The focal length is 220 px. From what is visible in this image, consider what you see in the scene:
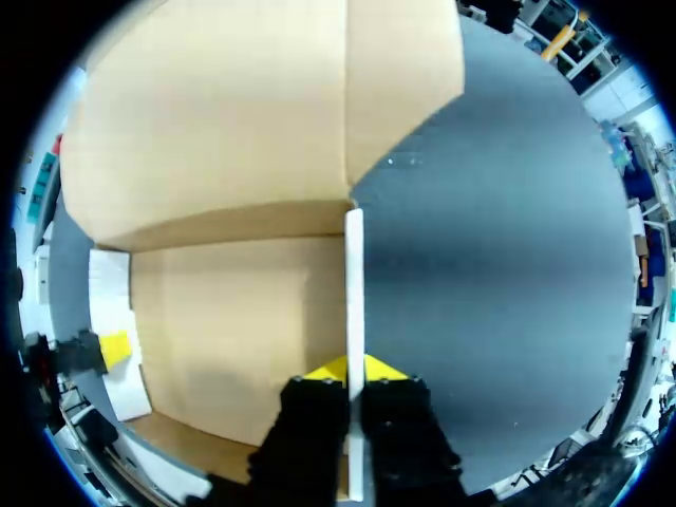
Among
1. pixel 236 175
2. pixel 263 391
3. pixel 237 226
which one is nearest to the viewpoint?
pixel 236 175

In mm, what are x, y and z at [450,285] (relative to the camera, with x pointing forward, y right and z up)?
(115, 54, -8)

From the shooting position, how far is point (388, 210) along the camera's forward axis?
0.380 ft

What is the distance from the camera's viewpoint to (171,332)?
0.107 metres

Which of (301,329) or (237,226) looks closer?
(237,226)

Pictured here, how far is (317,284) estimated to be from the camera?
111 mm

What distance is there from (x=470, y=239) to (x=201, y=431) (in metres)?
0.230

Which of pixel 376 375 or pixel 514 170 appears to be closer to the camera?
pixel 376 375

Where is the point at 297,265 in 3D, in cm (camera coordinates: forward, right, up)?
(11.2, -2.9, 0.3)

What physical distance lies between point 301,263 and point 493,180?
0.445ft

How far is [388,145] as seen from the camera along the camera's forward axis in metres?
0.118

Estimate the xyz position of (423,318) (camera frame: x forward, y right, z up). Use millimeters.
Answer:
(114, 38, -25)

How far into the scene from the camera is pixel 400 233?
4.54 inches

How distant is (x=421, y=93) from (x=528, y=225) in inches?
4.94

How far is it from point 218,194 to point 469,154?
14.8cm

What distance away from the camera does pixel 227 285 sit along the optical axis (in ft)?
0.359

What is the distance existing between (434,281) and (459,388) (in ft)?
0.233

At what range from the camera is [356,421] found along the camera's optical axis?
7.8 centimetres

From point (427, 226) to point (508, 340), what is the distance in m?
0.094

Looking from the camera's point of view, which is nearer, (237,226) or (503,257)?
(237,226)

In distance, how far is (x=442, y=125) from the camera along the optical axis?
12.0cm

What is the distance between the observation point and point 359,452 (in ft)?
0.254

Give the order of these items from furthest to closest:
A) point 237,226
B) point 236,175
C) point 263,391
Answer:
point 263,391 → point 237,226 → point 236,175
